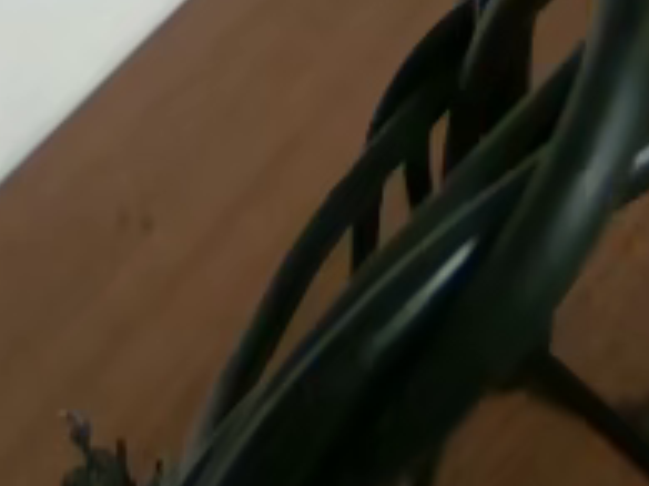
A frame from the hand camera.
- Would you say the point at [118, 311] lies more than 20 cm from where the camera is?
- Yes.
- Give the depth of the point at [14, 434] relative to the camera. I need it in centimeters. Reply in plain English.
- The point at [14, 434] sits 39.7 cm from the camera.
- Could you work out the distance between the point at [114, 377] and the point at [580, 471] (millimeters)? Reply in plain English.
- The point at [114, 377] and the point at [580, 471] sit about 164 mm from each other.
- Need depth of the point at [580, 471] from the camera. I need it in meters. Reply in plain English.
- The point at [580, 471] has a depth from the camera of 0.342 m.
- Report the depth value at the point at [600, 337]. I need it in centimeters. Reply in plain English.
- The point at [600, 337] appears at a camera distance of 36.5 cm.
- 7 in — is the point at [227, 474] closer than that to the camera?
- Yes.
